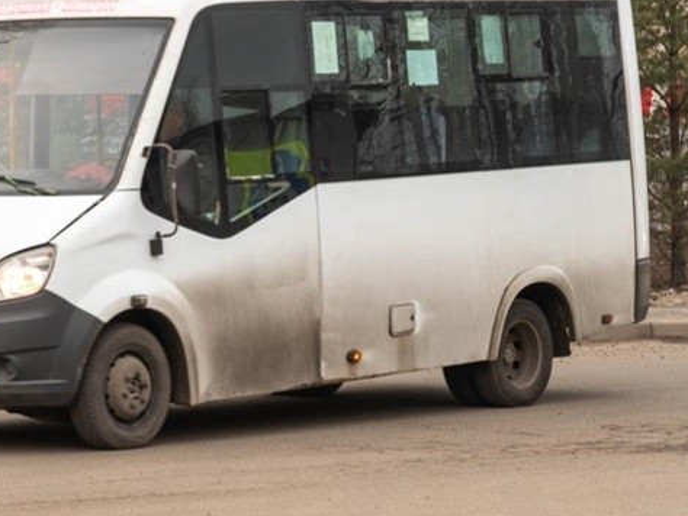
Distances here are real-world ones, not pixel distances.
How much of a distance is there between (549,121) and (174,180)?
11.1 ft

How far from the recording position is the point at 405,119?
13.7 m

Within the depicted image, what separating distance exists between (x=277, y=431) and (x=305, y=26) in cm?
226

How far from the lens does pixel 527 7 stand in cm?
1461

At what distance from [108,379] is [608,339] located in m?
8.88

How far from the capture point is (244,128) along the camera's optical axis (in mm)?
12701

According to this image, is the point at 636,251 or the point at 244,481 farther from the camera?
the point at 636,251

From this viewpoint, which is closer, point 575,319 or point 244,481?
point 244,481

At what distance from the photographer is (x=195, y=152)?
12.2 meters

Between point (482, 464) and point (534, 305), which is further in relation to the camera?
point (534, 305)

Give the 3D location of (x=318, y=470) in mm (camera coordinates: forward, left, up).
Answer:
(11378, 123, -1021)

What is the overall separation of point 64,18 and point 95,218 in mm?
1438

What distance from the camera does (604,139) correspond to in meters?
15.1

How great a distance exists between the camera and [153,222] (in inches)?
474

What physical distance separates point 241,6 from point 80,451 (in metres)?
2.62

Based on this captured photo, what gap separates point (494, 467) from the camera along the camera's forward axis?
11.6 metres

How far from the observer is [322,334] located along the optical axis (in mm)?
13034

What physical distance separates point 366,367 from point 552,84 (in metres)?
2.49

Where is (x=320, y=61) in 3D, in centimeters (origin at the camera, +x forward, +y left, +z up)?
(1319, 13, 110)

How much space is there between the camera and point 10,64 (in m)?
12.7

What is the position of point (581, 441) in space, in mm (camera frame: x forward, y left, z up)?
(12754, -1268, -981)
